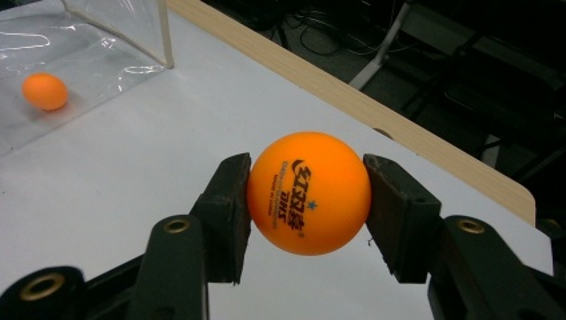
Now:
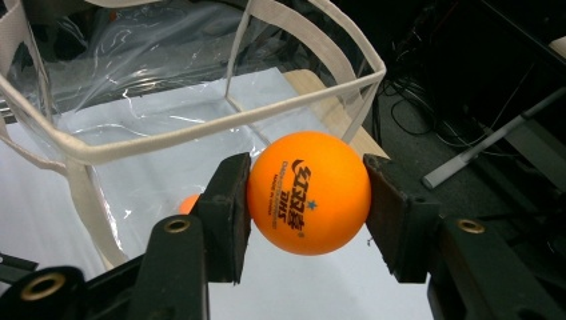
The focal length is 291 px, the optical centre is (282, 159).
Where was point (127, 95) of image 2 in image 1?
out of view
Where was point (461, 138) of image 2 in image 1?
[371, 46]
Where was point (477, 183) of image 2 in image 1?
[394, 80]
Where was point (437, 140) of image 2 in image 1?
[349, 54]
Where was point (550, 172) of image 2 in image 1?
[445, 46]
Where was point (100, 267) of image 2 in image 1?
out of view
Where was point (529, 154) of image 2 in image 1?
[424, 36]
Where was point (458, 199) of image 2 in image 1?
[381, 97]
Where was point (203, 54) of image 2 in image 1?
out of view
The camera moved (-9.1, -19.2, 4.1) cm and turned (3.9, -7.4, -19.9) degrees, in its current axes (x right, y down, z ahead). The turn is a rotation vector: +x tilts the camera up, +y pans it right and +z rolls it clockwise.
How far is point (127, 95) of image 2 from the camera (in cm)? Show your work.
In image 1: out of view, so can't triangulate
Depth ≈ 40.0 cm
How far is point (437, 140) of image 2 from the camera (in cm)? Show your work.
In image 1: (349, 54)
Lens distortion: small
Without the rotation = (349, 54) rotated by (-3.9, 7.4, 19.9) degrees = (417, 107)
Shift in y = 107 - 140 = -33 px
Pixels from centre = 107 - 159 = -52 px
Depth = (focal length · move down - pixels from centre · move ahead) / shift = (291 · (-19.2) - (-52) · 4.1) / (-33) = (-5587.2 - (-213.2)) / (-33) = -5374 / (-33) = 162.8 cm
